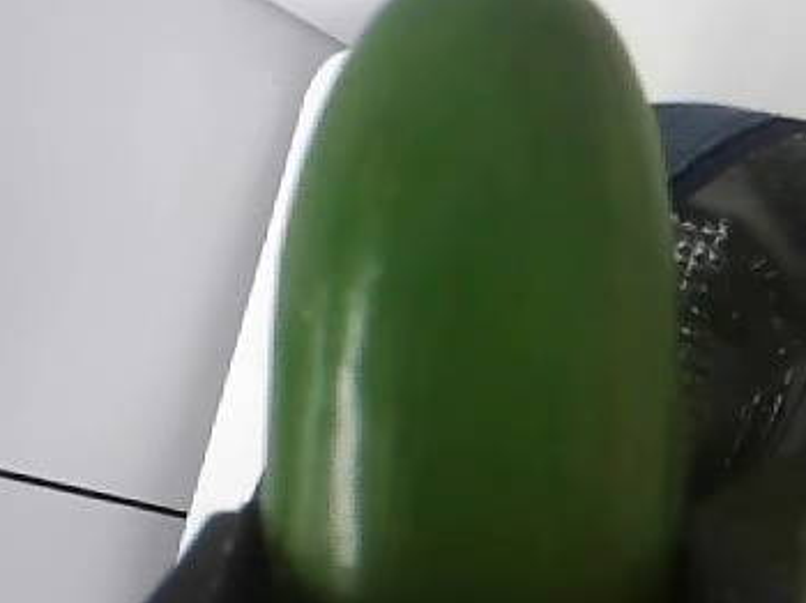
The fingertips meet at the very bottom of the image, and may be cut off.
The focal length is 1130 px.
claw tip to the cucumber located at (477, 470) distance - 3 cm
